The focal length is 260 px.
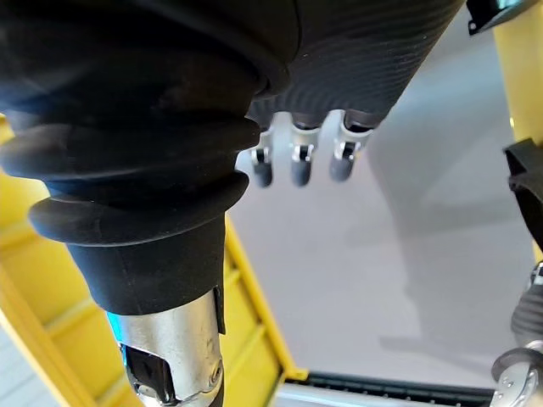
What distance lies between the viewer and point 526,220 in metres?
0.152

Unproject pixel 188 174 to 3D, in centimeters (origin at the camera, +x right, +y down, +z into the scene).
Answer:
(-1.7, -0.9, 5.8)

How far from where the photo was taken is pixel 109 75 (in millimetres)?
42

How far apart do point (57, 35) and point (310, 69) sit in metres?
0.061

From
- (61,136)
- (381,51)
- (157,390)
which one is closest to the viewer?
(61,136)

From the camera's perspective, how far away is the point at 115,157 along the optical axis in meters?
0.048

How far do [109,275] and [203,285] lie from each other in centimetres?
2.6

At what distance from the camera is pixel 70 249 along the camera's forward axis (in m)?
0.070

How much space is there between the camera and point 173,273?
7.6 cm

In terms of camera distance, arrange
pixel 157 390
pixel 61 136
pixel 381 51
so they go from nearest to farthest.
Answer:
pixel 61 136 → pixel 381 51 → pixel 157 390

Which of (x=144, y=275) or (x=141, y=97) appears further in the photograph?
(x=144, y=275)

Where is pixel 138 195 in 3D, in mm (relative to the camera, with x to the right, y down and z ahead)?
(-28, -4, 57)

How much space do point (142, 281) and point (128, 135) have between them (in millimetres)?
44

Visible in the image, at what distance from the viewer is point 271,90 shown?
0.065 m

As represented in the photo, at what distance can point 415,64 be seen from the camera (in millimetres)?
76

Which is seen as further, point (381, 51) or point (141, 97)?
point (381, 51)

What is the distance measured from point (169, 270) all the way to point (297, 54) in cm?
6.9

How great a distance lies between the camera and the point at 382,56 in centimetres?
7.0

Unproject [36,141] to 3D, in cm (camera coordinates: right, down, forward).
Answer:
(-4.1, -1.3, 4.6)

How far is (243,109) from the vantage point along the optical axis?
6.4 cm

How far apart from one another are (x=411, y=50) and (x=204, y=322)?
0.102m

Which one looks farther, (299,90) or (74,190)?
(299,90)

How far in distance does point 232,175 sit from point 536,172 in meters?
0.161
